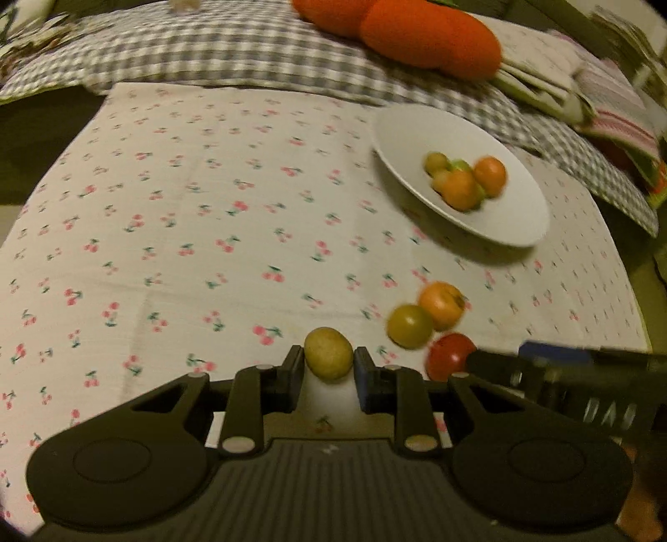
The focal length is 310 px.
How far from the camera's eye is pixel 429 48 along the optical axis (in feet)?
1.035

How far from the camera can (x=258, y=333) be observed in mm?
196

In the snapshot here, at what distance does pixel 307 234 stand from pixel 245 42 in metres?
0.313

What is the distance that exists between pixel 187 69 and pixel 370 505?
0.463 metres

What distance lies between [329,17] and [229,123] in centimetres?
22.1

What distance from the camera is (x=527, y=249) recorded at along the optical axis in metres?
0.296

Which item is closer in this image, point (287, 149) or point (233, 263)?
point (233, 263)

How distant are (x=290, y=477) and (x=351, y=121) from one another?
0.371 m

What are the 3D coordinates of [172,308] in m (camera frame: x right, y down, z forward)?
(-0.106, 0.019, 0.191)

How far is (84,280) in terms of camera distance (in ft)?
0.599

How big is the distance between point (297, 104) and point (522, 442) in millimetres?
398

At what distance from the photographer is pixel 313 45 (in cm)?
34.0

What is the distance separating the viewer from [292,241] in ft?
0.784

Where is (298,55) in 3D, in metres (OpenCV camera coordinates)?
(-0.042, -0.300, 0.334)

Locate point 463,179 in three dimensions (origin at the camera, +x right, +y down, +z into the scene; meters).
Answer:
(0.123, -0.093, 0.256)

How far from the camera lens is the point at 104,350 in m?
0.163

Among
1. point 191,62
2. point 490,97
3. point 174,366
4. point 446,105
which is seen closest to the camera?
point 174,366

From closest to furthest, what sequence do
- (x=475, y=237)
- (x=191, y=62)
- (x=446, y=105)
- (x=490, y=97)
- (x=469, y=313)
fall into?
(x=469, y=313) → (x=475, y=237) → (x=191, y=62) → (x=446, y=105) → (x=490, y=97)

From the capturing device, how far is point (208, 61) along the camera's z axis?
0.314 metres

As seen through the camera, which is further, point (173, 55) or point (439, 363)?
point (173, 55)

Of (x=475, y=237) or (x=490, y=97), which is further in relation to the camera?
(x=490, y=97)

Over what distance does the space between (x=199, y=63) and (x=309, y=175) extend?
0.249 m

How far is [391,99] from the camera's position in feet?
1.192
